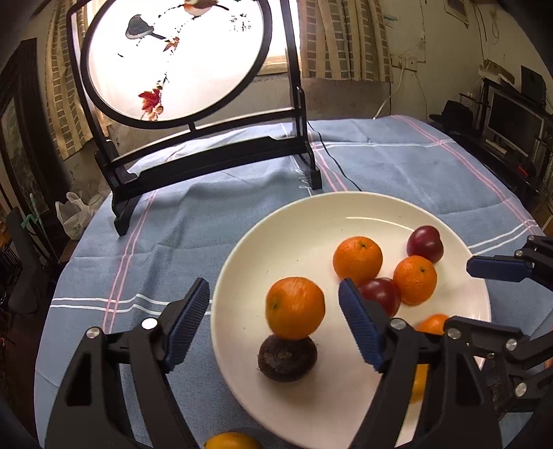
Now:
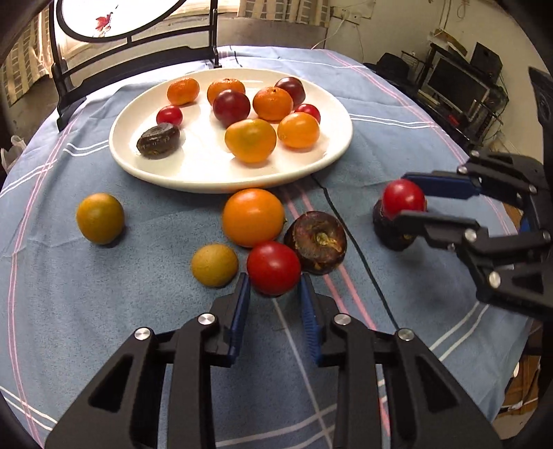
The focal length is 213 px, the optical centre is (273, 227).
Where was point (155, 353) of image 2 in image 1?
on the gripper
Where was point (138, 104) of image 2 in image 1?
[235, 268]
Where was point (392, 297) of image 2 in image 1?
out of view
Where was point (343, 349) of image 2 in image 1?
on the gripper
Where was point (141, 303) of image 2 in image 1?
out of view
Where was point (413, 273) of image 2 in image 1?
out of view
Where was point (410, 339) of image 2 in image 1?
on the gripper
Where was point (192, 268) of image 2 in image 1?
out of view
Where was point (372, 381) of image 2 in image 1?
on the gripper
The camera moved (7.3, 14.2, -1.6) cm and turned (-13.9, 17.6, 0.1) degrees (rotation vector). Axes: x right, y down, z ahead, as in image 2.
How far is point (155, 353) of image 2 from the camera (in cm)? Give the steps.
Match in image 1: it moves with the camera, so can't triangulate
Depth by eye: about 5.9 cm
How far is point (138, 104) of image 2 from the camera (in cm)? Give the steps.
Match in image 1: (235, 268)
Lens distortion: too large to triangulate
Depth by eye: about 18.7 cm
